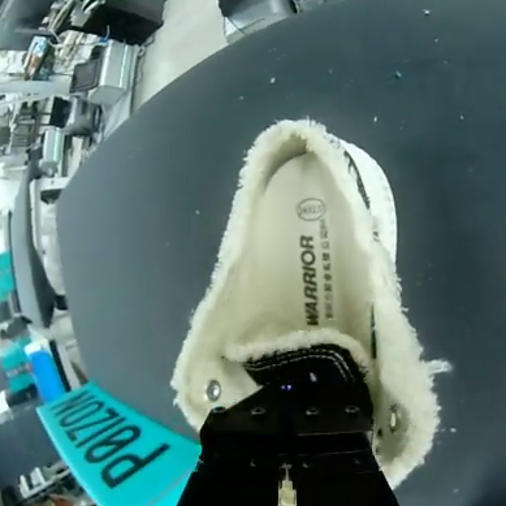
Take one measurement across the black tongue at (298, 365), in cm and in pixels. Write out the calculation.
Actual size: about 4.7 cm
Edge pixels: (243, 366), (357, 364)
Apparent size = sqrt((357 - 243)^2 + (366 - 364)^2) = 114 px
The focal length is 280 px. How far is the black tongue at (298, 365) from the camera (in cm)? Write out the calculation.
Depth = focal length * actual size / apparent size = 280 * 4.7 / 114 = 11.5 cm
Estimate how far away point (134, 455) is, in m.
0.260
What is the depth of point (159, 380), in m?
0.301
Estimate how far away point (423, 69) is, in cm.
11.0
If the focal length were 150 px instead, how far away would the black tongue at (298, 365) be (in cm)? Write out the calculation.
Depth = focal length * actual size / apparent size = 150 * 4.7 / 114 = 6.2 cm
